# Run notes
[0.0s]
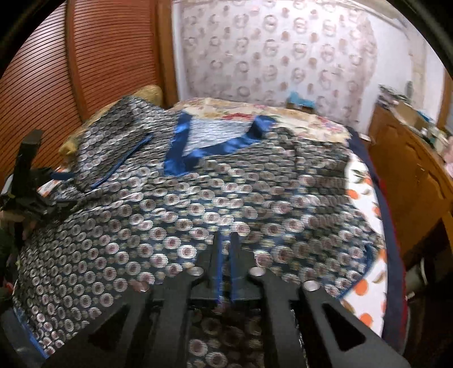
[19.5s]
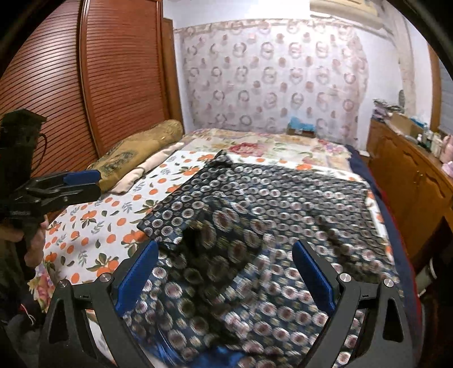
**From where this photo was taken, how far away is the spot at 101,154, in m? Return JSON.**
{"estimate_m": 0.79}

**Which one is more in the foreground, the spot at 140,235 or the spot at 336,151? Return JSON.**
{"estimate": "spot at 140,235"}

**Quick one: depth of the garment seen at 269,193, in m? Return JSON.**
{"estimate_m": 0.32}

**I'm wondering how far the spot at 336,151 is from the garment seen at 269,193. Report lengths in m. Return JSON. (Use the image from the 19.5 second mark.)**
{"estimate_m": 1.11}

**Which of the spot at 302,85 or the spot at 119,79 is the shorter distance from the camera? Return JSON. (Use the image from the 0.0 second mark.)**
{"estimate": "spot at 119,79"}

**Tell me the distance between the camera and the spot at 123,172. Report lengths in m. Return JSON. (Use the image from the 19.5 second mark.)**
{"estimate_m": 0.39}

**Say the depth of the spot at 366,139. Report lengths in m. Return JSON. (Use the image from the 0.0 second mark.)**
{"estimate_m": 1.39}

